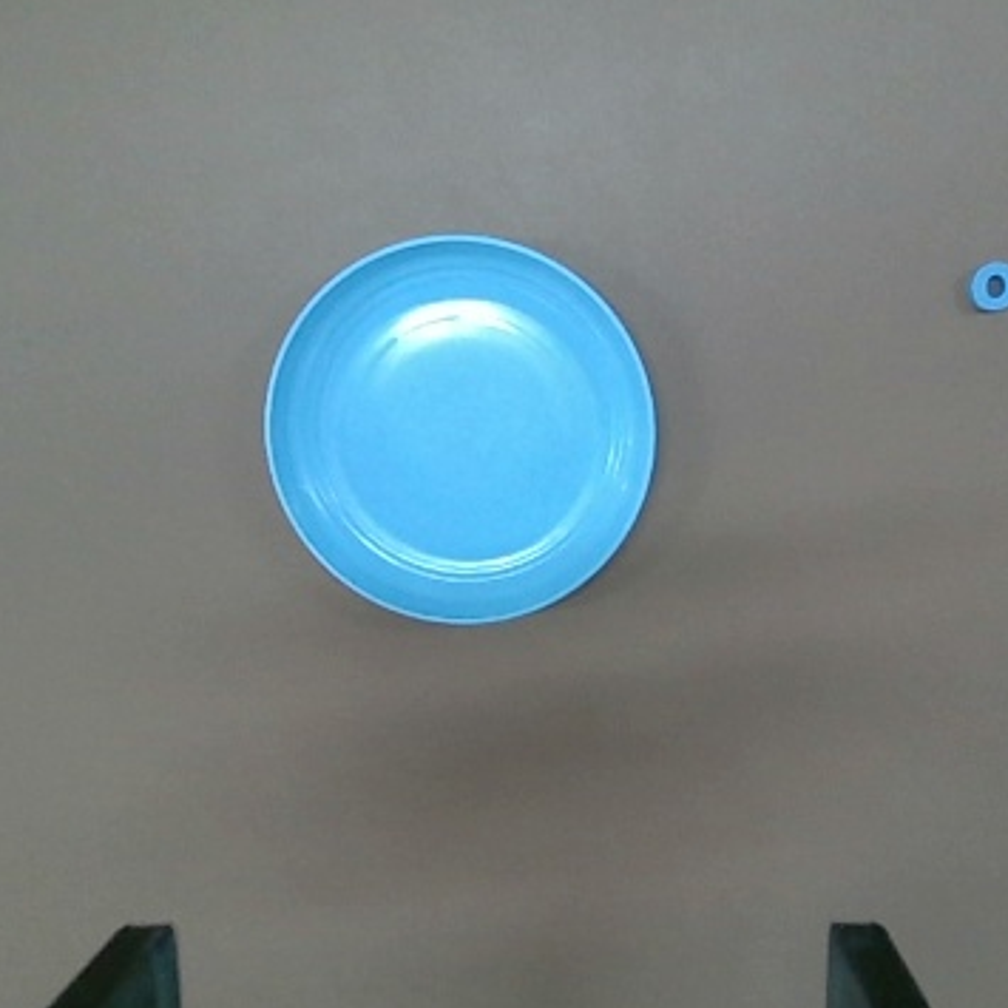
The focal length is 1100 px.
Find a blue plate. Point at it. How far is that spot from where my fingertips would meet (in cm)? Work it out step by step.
Where the fingertips would meet: pixel (507, 948), depth ≈ 16.4 cm
Blue plate: pixel (461, 433), depth ≈ 57.3 cm
Forward = object depth − fingertip depth = 57.3 − 16.4 = 40.9 cm
Right of the fingertips ≈ -5.0 cm
Down from the fingertips ≈ -11.4 cm
Distance = √(forward² + right² + down²) = √(40.9² + (-5.0)² + (-11.4)²) = 42.8 cm
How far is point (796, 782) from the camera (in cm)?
61.6
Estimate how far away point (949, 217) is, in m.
0.560
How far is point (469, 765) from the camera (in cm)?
61.4
